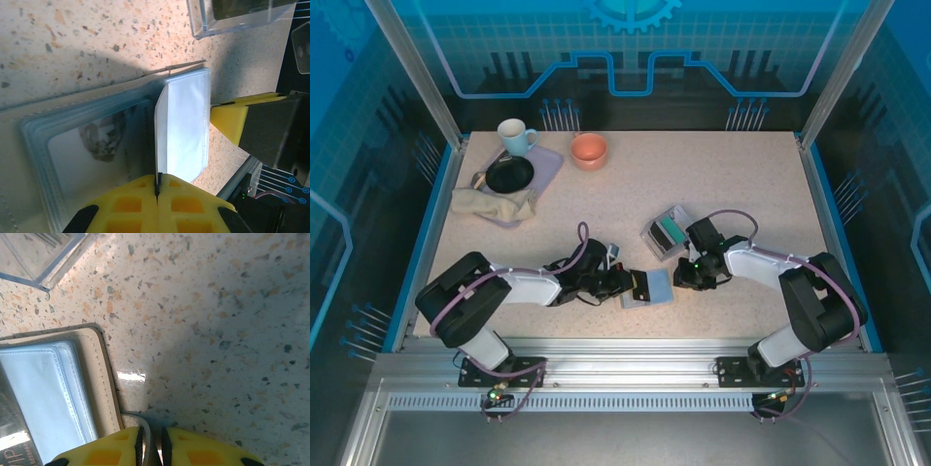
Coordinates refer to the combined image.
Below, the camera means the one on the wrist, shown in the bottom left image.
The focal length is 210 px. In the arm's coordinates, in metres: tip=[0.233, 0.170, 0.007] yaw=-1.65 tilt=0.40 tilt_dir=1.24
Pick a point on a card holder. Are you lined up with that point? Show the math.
Card holder: at (105, 384)
Where the gripper would land: (152, 436)
Offset right in the picture: about -0.020 m
Offset up in the picture: about 0.024 m
Picture right, in the arm's axes = (cos(yaw), sin(yaw)) = (cos(-1.65), sin(-1.65)) = (-0.079, -0.997)
Picture up, in the arm's axes = (-sin(yaw), cos(yaw)) = (0.997, -0.079)
Move = offset right * picture right + offset up * picture up = -0.020 * (-0.079, -0.997) + 0.024 * (0.997, -0.079) = (0.026, 0.018) m
Target = tip + move = (0.233, 0.170) + (0.026, 0.018) = (0.259, 0.188) m
Length of the move = sqrt(0.026^2 + 0.018^2) = 0.032 m
Lined up (within 0.02 m)? 0.032 >= 0.02, so no
